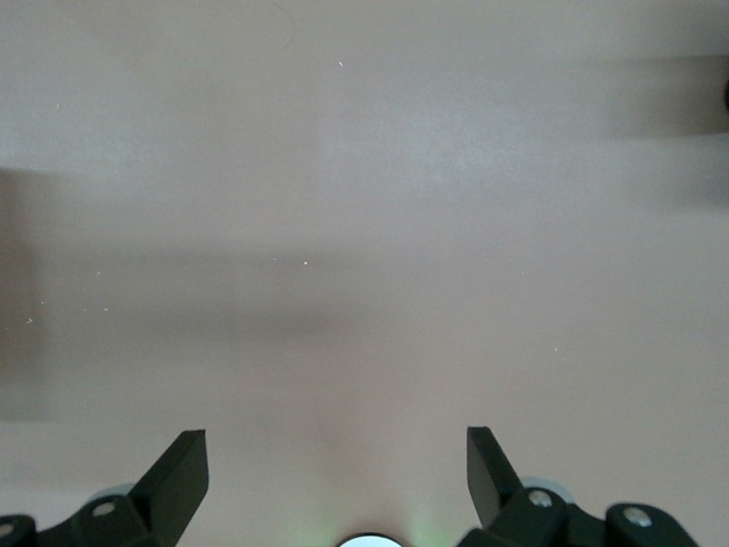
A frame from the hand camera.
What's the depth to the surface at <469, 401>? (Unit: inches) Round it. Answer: It's 27 in away.
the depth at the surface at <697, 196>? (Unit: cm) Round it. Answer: I'd estimate 61 cm.
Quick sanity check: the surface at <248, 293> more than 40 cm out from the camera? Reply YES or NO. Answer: YES
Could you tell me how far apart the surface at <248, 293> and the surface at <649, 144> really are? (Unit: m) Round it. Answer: Estimated: 0.60 m.
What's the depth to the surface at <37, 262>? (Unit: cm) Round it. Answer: That's 65 cm.
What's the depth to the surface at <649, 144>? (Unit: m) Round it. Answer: About 0.59 m.
